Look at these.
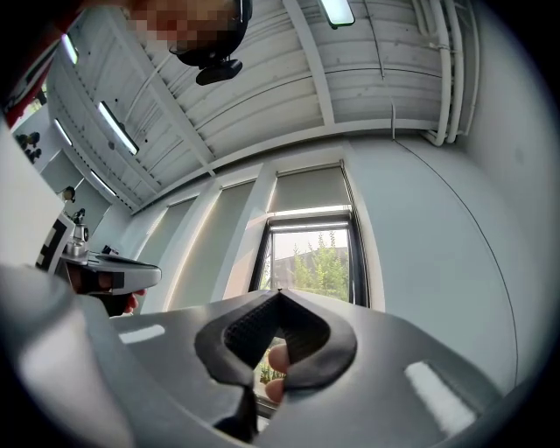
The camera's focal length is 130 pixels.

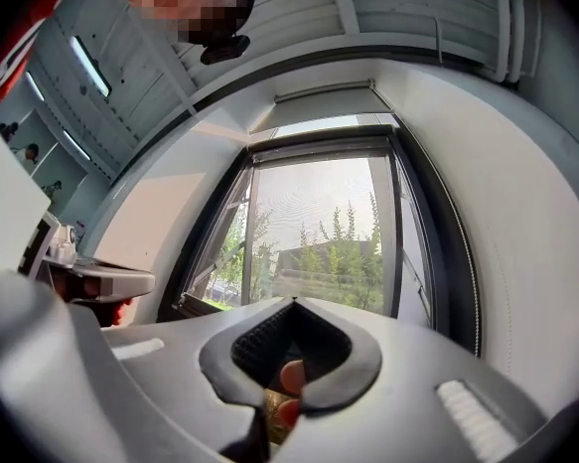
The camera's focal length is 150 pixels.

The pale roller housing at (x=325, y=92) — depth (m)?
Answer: 0.81 m.
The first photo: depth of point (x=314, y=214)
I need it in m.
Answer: 1.05 m.
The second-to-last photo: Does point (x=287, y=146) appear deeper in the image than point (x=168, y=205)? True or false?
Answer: False.
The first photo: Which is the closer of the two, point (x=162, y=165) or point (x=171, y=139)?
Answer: Point (x=171, y=139).
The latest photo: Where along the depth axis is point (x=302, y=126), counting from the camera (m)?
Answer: 0.63 m.
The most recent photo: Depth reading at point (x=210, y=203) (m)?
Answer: 0.54 m.
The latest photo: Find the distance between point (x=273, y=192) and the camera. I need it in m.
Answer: 0.73 m.
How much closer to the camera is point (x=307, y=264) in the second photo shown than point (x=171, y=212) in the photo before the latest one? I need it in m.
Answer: 1.60 m.
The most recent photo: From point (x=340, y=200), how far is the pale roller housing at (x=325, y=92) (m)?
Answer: 0.87 m.
